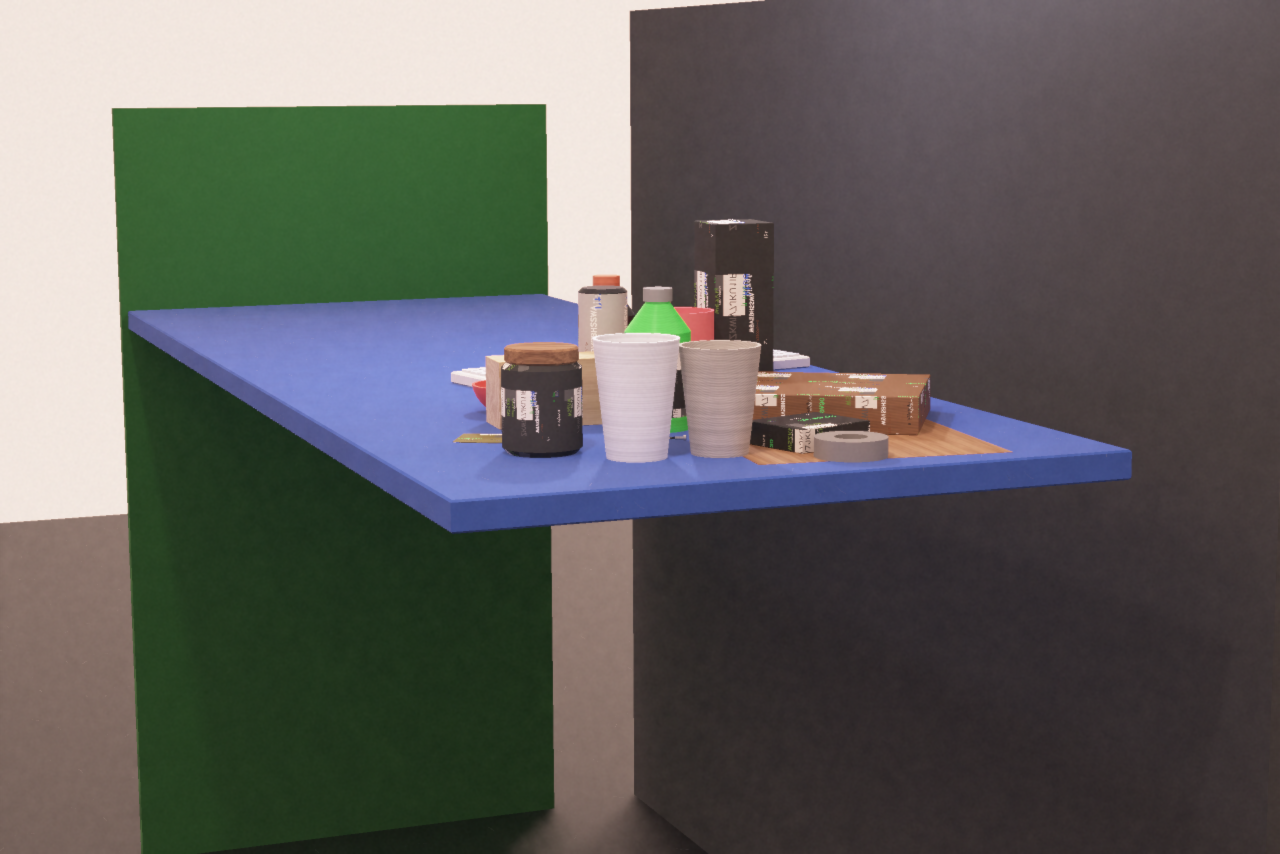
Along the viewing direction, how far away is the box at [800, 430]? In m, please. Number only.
2.19
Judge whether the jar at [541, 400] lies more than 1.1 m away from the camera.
yes
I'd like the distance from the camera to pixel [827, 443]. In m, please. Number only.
2.15
